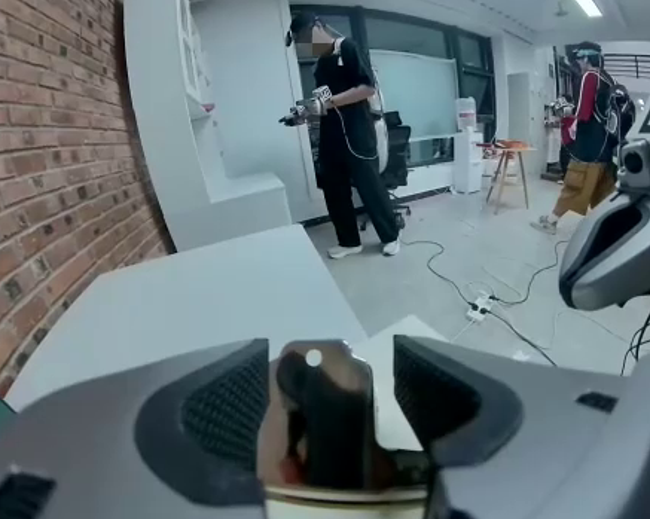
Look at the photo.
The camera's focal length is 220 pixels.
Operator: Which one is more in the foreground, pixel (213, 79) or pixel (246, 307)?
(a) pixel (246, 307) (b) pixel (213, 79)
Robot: a
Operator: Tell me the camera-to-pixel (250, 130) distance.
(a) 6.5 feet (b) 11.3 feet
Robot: a
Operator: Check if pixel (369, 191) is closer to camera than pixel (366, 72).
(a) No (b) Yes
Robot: a
